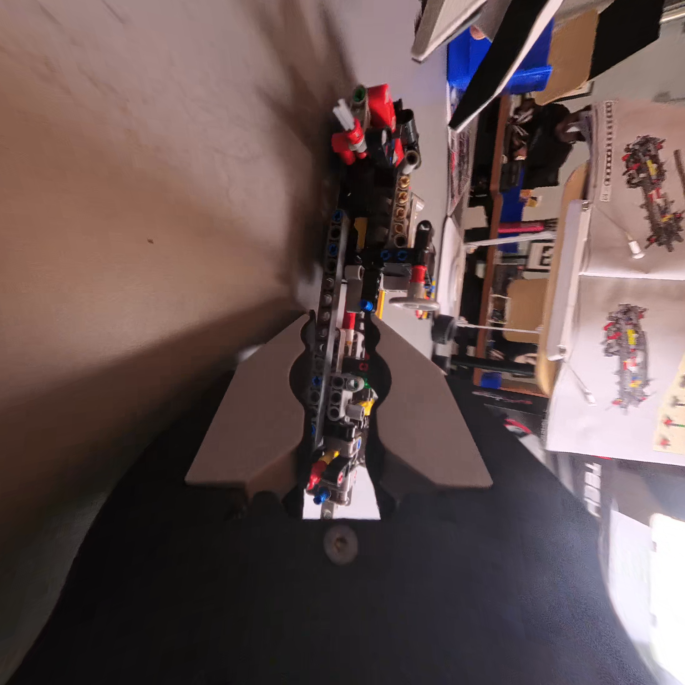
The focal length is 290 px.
(1) From where this photo was taken, how far away is the point at 606,524? [millimetres] Answer in a sentence.
Solution: The distance between the lens and the point at 606,524 is 417 millimeters.
(2) What's the distance to the point at 63,514 from the camera position? [millimetres] Answer in a sentence.
Solution: Along the camera's viewing axis, the point at 63,514 is 73 millimeters out.
(3) Taking 17 millimeters as the threshold, is the point at 265,630 beyond it from the camera? (Y/N)
Solution: Y.
(4) I want to know how far the point at 325,544 is from the camera. [millimetres] Tell me briefly.
Solution: The camera depth at the point at 325,544 is 50 millimeters.
(5) Does the gap between the lens and the point at 316,544 exceed 20 millimeters? (Y/N)
Solution: Y.
(6) Who is nearer to the camera, the point at 72,542 or the point at 549,302? Answer in a sentence.
Solution: Of the point at 72,542 and the point at 549,302, the camera is closer to the point at 72,542.
